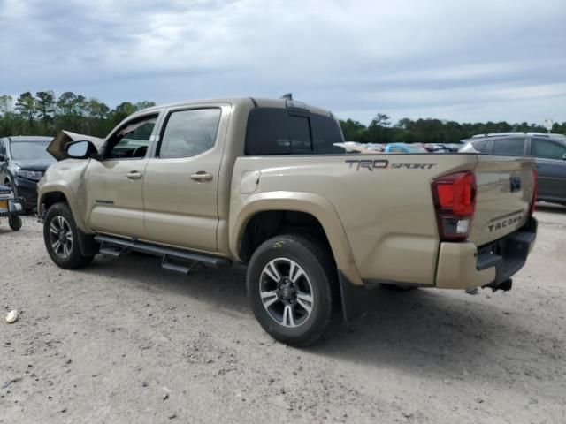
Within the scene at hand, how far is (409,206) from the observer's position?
122 inches

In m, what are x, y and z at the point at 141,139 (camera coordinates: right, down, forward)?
(-1.49, -0.77, 5.15)

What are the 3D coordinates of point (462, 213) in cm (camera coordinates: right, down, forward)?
(110, 1, 299)

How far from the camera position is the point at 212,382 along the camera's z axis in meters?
3.26

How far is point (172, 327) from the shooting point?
4.20 m

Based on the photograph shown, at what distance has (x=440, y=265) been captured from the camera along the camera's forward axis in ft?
10.0

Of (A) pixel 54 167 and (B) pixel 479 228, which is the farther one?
(A) pixel 54 167

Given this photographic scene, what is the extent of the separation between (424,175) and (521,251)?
4.45 ft

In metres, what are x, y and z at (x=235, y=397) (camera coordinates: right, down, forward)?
(-0.30, 1.17, 3.06)

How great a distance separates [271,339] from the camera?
3957mm

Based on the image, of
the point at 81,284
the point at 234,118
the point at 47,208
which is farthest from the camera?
the point at 47,208

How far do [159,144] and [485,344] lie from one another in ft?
11.3

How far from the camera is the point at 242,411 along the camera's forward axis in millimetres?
2916

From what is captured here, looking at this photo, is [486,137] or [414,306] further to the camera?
[486,137]

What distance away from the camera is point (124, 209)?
512 cm

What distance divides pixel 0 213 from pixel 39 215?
2.97m

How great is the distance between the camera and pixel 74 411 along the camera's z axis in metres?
2.90

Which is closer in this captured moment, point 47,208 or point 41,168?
point 47,208

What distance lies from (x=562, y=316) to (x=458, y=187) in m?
2.45

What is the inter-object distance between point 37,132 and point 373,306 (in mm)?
52770

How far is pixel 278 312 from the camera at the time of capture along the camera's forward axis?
3.92 m

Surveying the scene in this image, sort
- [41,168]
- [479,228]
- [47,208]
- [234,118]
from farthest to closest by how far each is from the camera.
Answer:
[41,168] → [47,208] → [234,118] → [479,228]

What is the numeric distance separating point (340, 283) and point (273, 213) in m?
0.89
